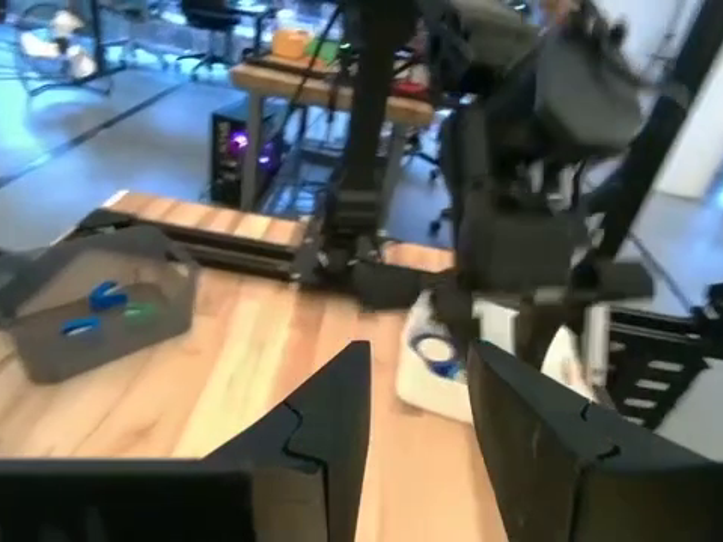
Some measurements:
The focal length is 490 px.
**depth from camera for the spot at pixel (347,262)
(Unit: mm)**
Roughly 708 millimeters from the viewpoint.

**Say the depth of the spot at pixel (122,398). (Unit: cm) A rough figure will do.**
It's about 50 centimeters away.

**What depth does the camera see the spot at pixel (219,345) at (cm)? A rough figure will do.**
Maybe 59 centimeters.

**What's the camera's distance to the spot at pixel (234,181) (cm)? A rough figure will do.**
Roughly 253 centimeters from the viewpoint.

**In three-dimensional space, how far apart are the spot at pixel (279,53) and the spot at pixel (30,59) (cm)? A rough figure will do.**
Close to 266 centimeters.

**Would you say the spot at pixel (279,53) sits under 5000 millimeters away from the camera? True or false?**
true

